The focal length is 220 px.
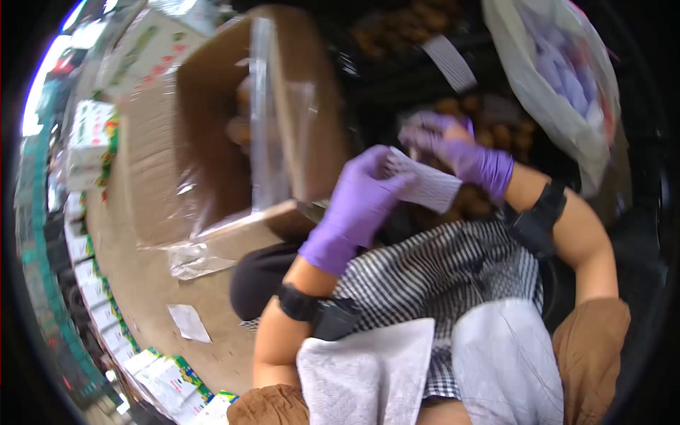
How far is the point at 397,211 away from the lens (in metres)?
0.341

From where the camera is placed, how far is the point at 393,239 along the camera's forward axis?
0.358 metres

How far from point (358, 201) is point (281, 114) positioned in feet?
0.654

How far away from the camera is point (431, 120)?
258mm

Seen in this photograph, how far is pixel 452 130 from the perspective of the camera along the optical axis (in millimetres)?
241

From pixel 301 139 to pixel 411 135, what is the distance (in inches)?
6.41

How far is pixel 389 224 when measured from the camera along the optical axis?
349mm

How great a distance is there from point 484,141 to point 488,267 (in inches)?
11.32

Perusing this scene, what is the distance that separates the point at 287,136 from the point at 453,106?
15.11 inches

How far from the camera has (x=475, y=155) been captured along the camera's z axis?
22.6 centimetres

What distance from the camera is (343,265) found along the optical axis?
23.9 centimetres

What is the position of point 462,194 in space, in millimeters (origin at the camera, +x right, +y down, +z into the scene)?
(285, -41, 461)

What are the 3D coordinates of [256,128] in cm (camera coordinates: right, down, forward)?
(-13.9, -13.4, 31.1)

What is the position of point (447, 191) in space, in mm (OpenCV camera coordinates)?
(129, -25, 246)

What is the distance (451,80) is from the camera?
0.295 m

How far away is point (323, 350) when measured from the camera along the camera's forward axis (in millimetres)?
205
